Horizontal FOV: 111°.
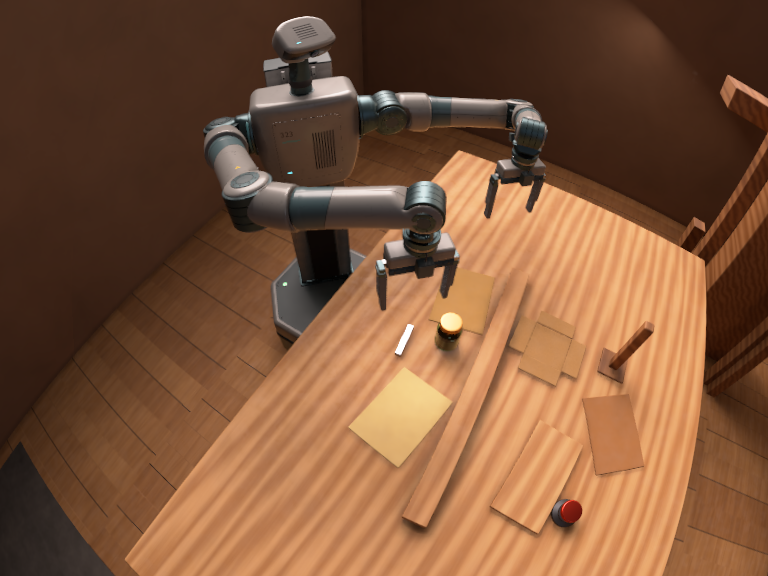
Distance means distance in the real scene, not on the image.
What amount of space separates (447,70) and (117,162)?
2458mm

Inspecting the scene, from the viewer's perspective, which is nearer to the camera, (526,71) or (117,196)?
(117,196)

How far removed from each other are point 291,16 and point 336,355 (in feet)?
7.740

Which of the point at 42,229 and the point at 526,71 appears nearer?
the point at 42,229

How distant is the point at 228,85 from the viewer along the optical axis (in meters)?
2.079

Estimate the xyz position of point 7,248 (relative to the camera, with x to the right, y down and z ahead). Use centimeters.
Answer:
(-175.4, -18.4, 125.4)

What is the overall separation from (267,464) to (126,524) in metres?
1.186

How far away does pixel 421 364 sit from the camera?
1.040m

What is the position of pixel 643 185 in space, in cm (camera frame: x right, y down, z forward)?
(200.6, -79.2, 254.9)

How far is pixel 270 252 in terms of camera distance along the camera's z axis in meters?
2.295

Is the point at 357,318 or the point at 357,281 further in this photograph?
the point at 357,281

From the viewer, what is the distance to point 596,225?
138.5cm

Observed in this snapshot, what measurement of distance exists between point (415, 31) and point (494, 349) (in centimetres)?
274.7

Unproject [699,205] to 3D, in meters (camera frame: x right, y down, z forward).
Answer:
(2.427, -0.635, 2.337)

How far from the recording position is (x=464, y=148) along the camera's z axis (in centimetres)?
298.7

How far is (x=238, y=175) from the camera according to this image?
2.344 ft

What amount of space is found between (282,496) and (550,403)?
71.8 centimetres

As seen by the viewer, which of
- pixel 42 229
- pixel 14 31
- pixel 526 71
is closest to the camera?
pixel 14 31

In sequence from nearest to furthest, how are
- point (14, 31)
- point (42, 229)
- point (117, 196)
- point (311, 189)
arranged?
1. point (311, 189)
2. point (14, 31)
3. point (42, 229)
4. point (117, 196)

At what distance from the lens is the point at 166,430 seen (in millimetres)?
1614

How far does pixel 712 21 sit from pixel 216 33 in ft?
9.822

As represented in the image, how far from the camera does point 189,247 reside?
7.639 ft

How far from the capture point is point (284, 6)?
6.857 feet
